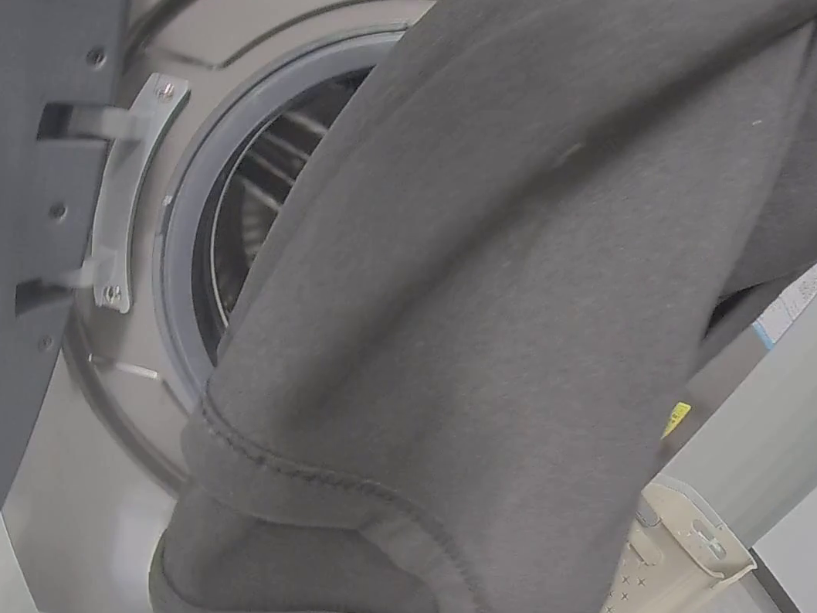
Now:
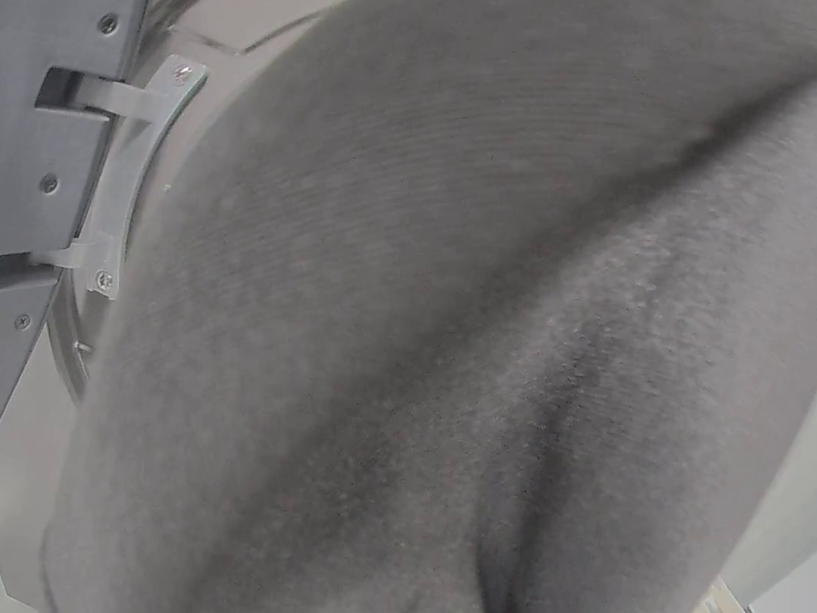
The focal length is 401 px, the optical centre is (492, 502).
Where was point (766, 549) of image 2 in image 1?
[764, 489]
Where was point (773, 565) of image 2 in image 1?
[772, 505]
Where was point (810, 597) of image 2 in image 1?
[811, 534]
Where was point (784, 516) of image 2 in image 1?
[779, 456]
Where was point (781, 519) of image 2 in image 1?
[777, 458]
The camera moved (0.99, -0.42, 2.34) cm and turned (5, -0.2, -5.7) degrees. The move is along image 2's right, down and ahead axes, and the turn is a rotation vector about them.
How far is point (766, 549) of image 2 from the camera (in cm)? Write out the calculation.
In image 1: (764, 489)
Lens distortion: too large to triangulate
Depth ≈ 168.8 cm
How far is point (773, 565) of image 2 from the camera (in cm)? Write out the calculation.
In image 1: (772, 505)
Lens distortion: too large to triangulate
Depth ≈ 181.7 cm
